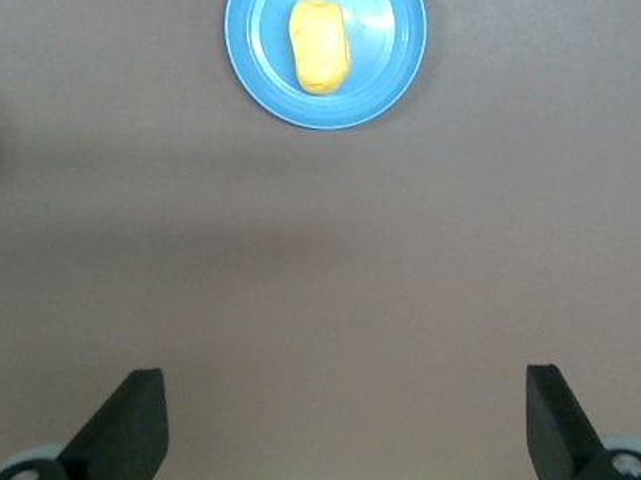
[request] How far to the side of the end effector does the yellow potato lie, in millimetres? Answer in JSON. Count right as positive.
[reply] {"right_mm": -50}
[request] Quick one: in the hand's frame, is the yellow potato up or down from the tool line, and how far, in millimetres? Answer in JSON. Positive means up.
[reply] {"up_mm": 124}
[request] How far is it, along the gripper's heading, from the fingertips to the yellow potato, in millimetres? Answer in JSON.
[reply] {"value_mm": 427}
